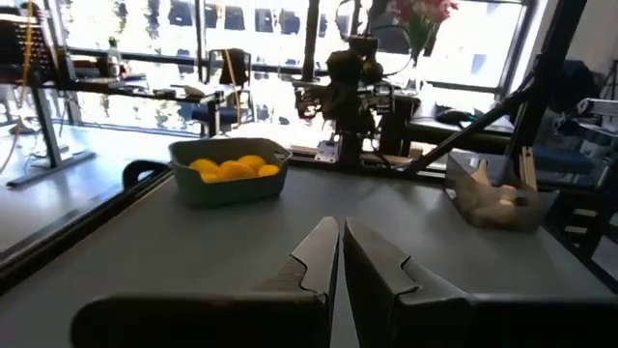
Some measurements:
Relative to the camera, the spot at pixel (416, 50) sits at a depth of 103 centimetres.
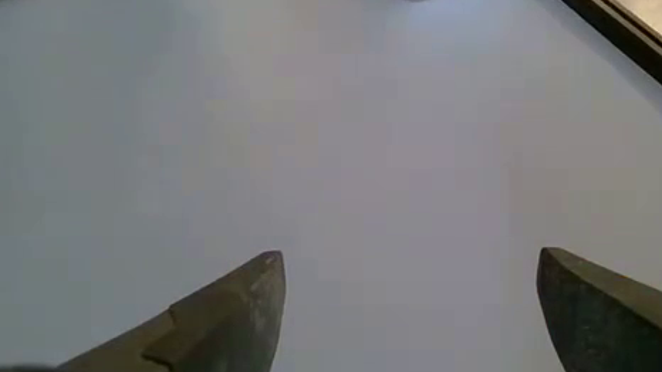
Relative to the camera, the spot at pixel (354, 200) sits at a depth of 32 centimetres.
